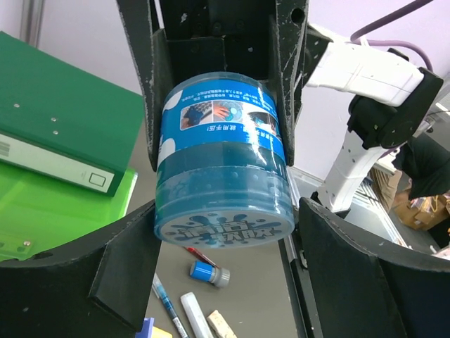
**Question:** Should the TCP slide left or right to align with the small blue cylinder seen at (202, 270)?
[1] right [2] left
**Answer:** 2

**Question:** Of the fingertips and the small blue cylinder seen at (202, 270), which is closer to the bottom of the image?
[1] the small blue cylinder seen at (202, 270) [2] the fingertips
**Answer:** 1

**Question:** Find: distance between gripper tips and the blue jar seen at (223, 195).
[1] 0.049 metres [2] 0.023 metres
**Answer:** 1

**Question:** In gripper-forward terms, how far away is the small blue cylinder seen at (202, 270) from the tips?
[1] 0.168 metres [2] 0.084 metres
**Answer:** 2

